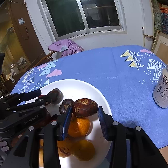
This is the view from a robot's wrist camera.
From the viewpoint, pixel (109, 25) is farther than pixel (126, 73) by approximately 72 centimeters.
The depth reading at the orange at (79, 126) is 11 centimeters.
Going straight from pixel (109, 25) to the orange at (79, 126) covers 134 centimeters.
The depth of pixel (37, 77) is 38 centimeters.
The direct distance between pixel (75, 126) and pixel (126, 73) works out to 21 centimeters.
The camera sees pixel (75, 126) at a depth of 11 centimeters.
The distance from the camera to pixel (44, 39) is 107 centimeters.
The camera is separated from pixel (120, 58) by 29 centimeters.
